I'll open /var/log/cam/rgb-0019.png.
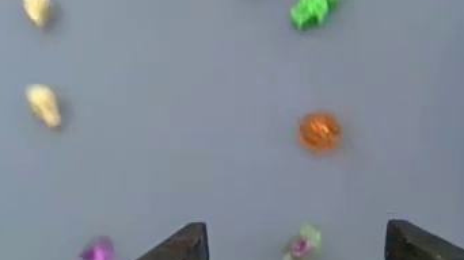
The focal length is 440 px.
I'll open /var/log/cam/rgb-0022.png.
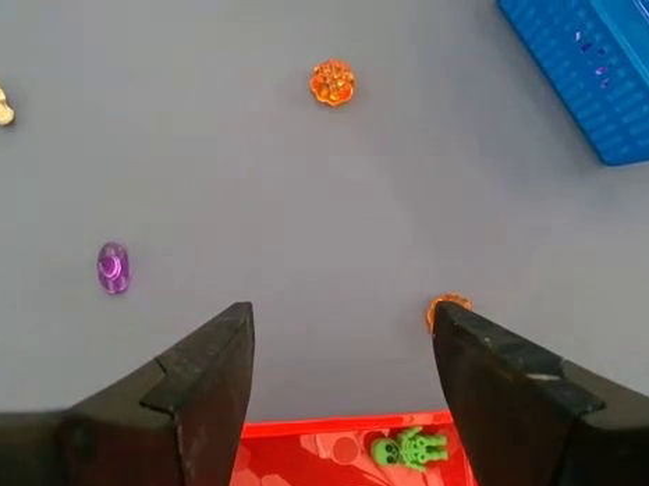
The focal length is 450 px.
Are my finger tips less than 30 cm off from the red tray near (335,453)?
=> Yep.
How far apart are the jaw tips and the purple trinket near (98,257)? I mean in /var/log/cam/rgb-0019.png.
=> Distance is 17.3 cm.
